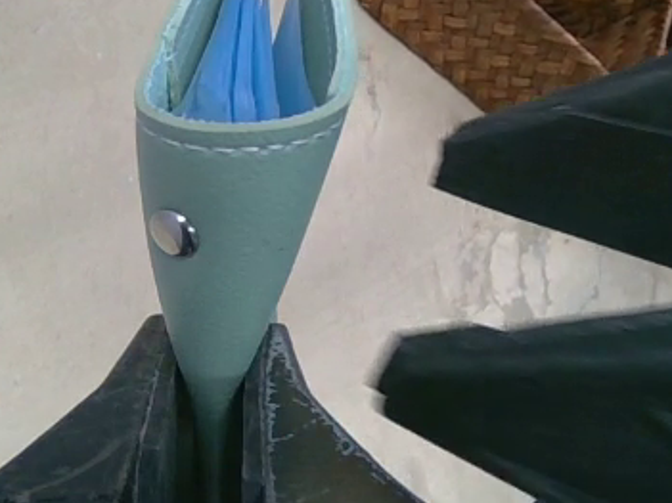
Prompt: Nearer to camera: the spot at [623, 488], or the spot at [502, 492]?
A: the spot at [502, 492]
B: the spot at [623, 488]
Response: B

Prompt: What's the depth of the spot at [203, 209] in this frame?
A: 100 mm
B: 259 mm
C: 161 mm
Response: A

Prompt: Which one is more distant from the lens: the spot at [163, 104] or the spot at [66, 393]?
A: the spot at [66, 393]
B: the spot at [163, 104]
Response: A

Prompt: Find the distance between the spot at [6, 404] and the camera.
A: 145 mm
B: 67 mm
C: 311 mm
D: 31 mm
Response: C

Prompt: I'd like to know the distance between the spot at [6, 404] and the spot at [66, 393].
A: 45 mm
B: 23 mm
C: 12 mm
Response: B

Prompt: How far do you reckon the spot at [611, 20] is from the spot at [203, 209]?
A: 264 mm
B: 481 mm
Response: B

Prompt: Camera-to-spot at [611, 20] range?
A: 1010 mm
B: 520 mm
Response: B

